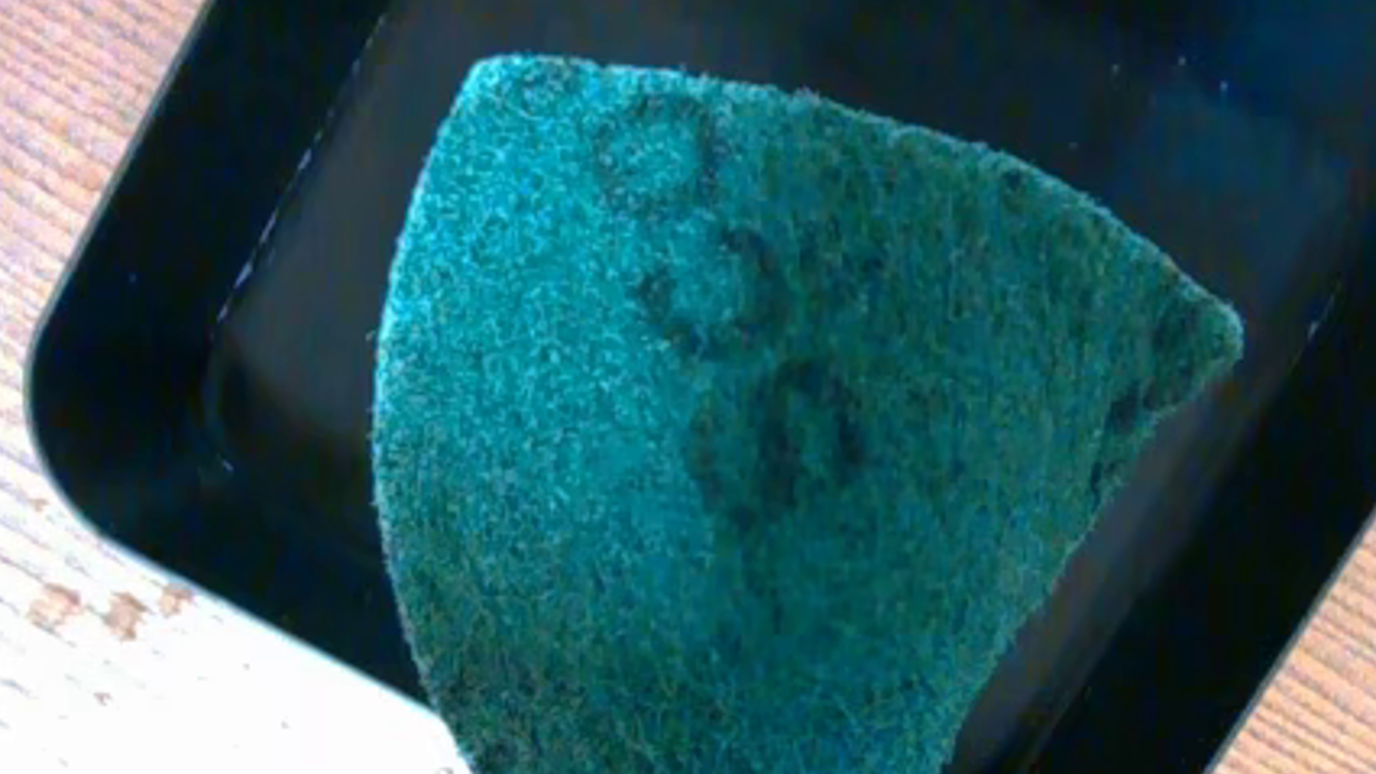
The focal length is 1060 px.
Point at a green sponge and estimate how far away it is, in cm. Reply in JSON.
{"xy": [788, 364], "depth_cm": 6.5}
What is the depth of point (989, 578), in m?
0.07
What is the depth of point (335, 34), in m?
0.17
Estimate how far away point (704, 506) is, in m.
0.07
